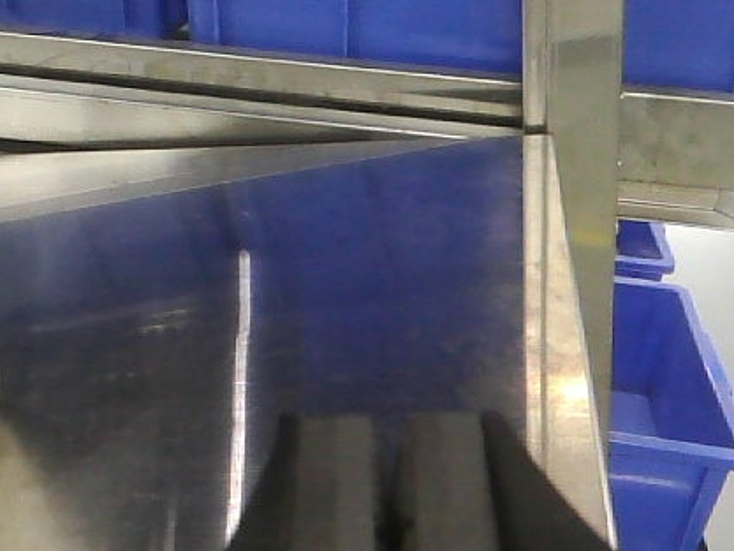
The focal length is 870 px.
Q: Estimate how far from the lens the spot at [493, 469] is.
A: 10.0 centimetres
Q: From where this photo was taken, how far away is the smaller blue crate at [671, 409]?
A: 115.2 centimetres
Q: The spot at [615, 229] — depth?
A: 60.3 centimetres
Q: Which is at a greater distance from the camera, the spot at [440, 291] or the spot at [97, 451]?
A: The spot at [440, 291]
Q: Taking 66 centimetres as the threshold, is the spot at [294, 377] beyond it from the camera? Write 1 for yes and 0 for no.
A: 0
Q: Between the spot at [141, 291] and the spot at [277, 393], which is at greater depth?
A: The spot at [141, 291]
